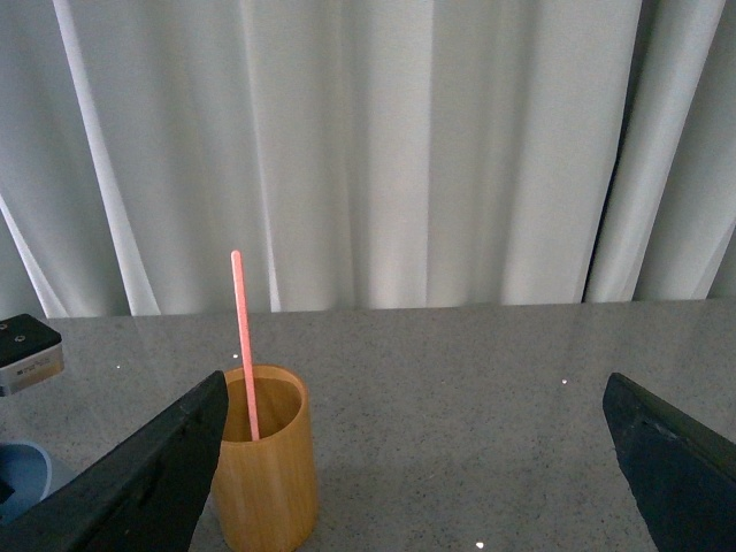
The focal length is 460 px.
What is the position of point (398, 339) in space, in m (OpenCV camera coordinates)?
(0.039, 0.075, 0.598)

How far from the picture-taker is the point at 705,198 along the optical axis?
584mm

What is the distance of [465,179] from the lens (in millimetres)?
572

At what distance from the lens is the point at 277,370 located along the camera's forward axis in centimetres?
35.2

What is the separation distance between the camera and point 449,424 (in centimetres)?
47.0

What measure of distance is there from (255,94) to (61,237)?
330 mm

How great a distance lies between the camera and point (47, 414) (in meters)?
0.492

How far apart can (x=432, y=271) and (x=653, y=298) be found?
13.49 inches

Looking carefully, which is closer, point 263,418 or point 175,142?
point 263,418

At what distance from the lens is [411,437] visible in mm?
456

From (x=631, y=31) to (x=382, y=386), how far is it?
0.469 m

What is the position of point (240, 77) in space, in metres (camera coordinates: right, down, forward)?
(-0.149, -0.240, 0.533)

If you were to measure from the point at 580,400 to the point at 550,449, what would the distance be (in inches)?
3.29

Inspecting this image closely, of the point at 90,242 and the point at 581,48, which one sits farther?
the point at 90,242

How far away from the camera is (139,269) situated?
0.614 metres

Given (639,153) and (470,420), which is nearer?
(470,420)

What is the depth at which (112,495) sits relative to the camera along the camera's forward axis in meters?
0.064

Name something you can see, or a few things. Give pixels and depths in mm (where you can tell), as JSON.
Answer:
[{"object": "holder", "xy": [266, 472], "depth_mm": 304}, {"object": "small grey block", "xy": [25, 351]}]
